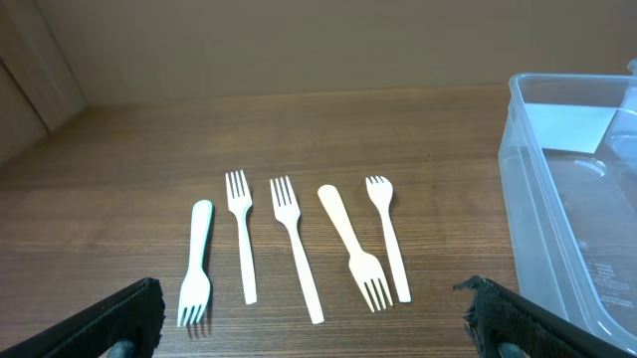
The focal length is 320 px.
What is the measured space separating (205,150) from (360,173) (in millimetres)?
232

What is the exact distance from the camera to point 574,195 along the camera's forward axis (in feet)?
1.108

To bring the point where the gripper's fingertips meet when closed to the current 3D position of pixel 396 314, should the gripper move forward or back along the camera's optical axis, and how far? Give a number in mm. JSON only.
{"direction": "forward", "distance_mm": 157}

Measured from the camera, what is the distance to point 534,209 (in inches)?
9.07

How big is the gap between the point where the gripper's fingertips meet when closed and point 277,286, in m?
0.198

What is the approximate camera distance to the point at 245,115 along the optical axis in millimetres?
552

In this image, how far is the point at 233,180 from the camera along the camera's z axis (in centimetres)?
40.7

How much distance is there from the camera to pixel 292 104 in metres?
0.569

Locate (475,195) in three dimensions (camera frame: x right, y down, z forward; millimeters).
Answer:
(170, 17, 352)

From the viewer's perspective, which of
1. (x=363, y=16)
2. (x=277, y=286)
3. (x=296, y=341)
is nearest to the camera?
(x=296, y=341)

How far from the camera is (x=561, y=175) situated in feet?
1.190

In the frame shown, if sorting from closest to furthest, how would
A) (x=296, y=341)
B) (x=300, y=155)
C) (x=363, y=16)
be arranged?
1. (x=296, y=341)
2. (x=300, y=155)
3. (x=363, y=16)

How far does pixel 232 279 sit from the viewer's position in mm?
290

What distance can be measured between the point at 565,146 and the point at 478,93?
0.196 meters

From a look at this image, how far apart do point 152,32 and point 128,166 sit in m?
0.261

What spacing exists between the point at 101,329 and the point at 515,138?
342mm

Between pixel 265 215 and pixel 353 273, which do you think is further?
pixel 265 215

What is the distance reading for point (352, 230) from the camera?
32.5cm

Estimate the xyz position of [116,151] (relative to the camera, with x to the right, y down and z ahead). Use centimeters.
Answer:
(-31.0, -4.3, 49.1)

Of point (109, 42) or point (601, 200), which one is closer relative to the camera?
point (601, 200)

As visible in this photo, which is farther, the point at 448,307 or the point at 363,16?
the point at 363,16

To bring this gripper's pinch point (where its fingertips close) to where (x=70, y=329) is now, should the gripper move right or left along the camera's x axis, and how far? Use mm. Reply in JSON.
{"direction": "left", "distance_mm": 49}

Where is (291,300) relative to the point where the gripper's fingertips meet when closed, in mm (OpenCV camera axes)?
(-23, 67, 174)

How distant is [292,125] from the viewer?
509 millimetres

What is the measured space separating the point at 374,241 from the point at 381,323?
0.083 meters

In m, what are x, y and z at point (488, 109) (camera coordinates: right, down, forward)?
(0.264, -0.110, 0.503)

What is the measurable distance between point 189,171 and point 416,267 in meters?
0.312
